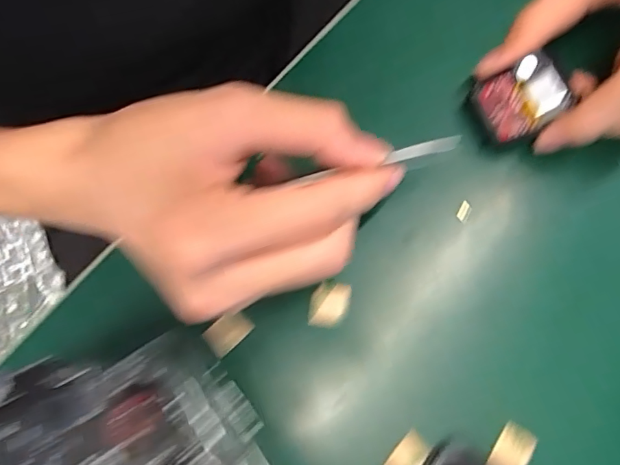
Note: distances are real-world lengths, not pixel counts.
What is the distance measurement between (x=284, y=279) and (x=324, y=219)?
2.7cm

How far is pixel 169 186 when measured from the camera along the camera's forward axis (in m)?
0.179

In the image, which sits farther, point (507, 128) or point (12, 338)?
point (12, 338)

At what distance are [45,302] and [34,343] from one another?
809 millimetres

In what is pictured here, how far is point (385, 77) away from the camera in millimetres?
272

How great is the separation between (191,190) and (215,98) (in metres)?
0.040

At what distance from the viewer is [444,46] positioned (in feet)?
0.855

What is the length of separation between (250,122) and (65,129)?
0.275 feet

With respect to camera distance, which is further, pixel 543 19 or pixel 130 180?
pixel 543 19

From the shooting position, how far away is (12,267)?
97.9 cm

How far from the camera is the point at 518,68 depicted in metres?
0.238

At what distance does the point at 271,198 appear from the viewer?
17.7cm

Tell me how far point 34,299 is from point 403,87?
92.9 cm

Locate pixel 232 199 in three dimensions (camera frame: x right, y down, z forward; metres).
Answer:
(-0.027, -0.012, 0.174)

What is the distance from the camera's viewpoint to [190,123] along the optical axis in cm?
18.6

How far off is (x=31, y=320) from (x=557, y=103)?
1.020 metres

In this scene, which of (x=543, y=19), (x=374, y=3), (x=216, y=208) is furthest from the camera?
(x=374, y=3)

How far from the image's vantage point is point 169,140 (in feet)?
0.608

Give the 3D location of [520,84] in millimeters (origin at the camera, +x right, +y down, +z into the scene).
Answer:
(105, -74, 237)

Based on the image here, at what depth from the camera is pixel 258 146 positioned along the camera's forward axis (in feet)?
0.623

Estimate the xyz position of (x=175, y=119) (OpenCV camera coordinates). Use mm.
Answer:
(-51, -43, 187)

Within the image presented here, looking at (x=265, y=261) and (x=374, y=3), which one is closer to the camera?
(x=265, y=261)

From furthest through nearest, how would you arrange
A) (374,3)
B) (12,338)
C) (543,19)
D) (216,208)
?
(12,338) → (374,3) → (543,19) → (216,208)
